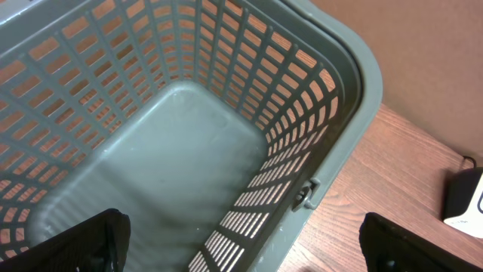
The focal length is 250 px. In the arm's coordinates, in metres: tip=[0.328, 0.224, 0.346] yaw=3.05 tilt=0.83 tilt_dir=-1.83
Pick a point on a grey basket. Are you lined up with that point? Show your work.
Grey basket: pixel (189, 106)
Where the gripper would land if lowered straight down: (205, 227)
Offset right in the image ≈ -0.044 m
Offset up in the image ≈ 0.214 m
Image right, in the arm's axes = (cos(yaw), sin(yaw)) = (cos(3.05), sin(3.05)) = (-0.996, 0.091)
Image up, in the arm's axes = (-sin(yaw), cos(yaw)) = (-0.091, -0.996)
Move = offset right × image right + offset up × image up = -0.044 × (-0.996, 0.091) + 0.214 × (-0.091, -0.996) = (0.024, -0.217) m
Target = tip + move = (0.328, 0.224) + (0.024, -0.217) = (0.352, 0.007) m
Length of the move = √(0.024² + (-0.217)²) = 0.218 m
Lined up (within 0.02 m)? 0.218 ≥ 0.02, so no
